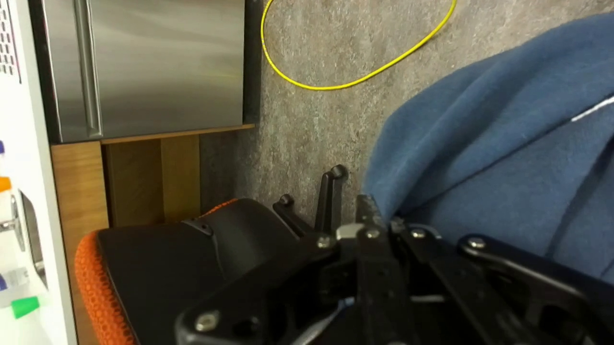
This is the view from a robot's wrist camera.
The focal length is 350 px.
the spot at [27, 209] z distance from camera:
129 cm.
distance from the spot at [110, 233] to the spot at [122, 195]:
73 cm.
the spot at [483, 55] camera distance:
92 cm.
